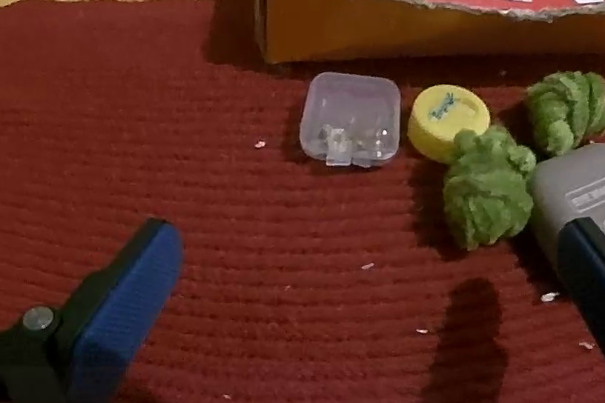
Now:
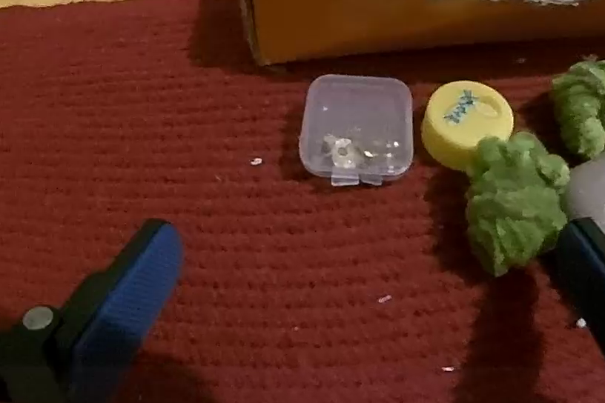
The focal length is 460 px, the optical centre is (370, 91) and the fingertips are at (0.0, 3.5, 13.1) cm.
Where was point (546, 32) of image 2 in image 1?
[526, 48]
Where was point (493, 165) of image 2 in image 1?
[468, 152]
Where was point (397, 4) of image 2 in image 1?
[392, 14]
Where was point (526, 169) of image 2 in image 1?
[497, 155]
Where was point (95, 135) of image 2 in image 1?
[112, 116]
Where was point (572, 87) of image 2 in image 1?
[544, 93]
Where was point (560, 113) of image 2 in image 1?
[533, 116]
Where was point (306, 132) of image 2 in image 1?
[306, 121]
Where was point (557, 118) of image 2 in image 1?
[530, 120]
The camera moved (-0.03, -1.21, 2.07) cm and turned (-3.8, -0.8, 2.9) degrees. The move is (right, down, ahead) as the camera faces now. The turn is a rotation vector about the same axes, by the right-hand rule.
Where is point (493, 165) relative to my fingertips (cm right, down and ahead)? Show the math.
Match in image 1: (468, 152)
Lens distortion: small
Without the rotation = (468, 152) rotated by (3.8, 0.8, -2.9) degrees = (476, 116)
Shift in y = 116 − 165 = -49 px
Pixels from centre = 116 − 91 = 25 px
Depth = (focal length × move down − pixels from centre × move ahead) / shift = (460 × (-1.21) − 25 × 2.07) / (-49) = (-556.6 − 51.75) / (-49) = -608.35 / (-49) = 12.4 cm
Right of the camera = (x − centre x) × depth / focal length = (493 − 370) × 12.4 / 460 = 3.3 cm
Down from the camera = (y − centre y) × depth / focal length = (165 − 91) × 12.4 / 460 = 2.0 cm
Offset = (right, down, depth) − fingertips = (3.3, 2.0, 12.4) − (0.0, 3.5, 13.1) = (3.3, -1.5, -0.7) cm
Between the fingers? maybe
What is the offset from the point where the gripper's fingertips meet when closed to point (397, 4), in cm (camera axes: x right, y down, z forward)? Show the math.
Match in image 1: (392, 14)
Lens distortion: small
Without the rotation = (392, 14) rotated by (3.8, 0.8, -2.9) degrees = (394, -19)
Shift in y = -19 − 4 = -23 px
Pixels from centre = -19 − 91 = -110 px
Depth = (focal length × move down − pixels from centre × move ahead) / shift = (460 × (-1.21) − (-110) × 2.07) / (-23) = (-556.6 − (-227.7)) / (-23) = -328.9 / (-23) = 14.3 cm
Right of the camera = (x − centre x) × depth / focal length = (397 − 370) × 14.3 / 460 = 0.8 cm
Down from the camera = (y − centre y) × depth / focal length = (4 − 91) × 14.3 / 460 = -2.7 cm
Offset = (right, down, depth) − fingertips = (0.8, -2.7, 14.3) − (0.0, 3.5, 13.1) = (0.8, -6.2, 1.2) cm
Between the fingers? no
